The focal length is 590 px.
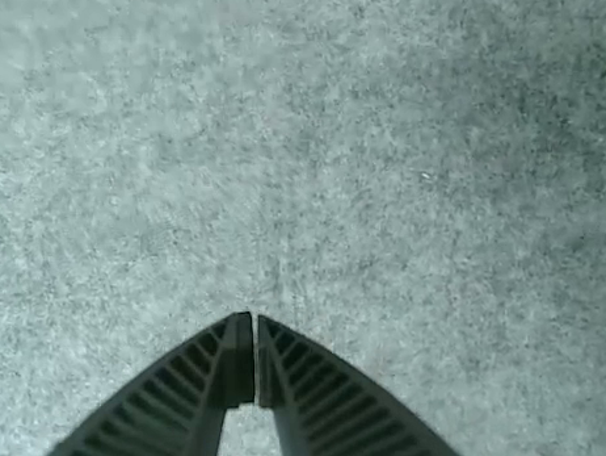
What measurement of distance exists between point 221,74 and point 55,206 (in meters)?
0.111

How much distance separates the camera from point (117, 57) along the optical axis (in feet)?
0.979

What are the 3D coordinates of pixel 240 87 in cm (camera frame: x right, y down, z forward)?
(-3.0, -6.8, 28.6)

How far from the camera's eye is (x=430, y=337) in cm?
27.3

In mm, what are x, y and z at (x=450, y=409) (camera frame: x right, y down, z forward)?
(67, 82, 271)

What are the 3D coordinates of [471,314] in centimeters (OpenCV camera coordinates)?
(7.6, 3.9, 27.0)

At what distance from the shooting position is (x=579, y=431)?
0.262 meters

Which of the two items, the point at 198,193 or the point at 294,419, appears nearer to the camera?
the point at 294,419

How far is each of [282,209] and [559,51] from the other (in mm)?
140

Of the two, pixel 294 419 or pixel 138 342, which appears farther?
pixel 138 342

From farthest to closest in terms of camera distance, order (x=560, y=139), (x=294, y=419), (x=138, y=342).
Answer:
(x=138, y=342) > (x=560, y=139) > (x=294, y=419)

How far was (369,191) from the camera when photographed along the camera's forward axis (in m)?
0.276

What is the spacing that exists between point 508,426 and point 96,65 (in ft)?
0.861

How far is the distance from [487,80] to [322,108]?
7.5 centimetres

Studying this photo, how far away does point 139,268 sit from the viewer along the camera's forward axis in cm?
29.8

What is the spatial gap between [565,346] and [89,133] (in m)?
0.249

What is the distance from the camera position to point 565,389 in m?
0.263

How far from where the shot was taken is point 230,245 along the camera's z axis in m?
0.289

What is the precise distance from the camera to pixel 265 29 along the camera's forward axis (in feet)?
0.929

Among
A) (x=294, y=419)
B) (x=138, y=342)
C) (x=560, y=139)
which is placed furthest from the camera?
(x=138, y=342)

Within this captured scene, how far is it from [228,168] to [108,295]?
0.091 meters

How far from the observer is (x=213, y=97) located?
289 millimetres

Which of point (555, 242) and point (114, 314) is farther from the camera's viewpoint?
point (114, 314)
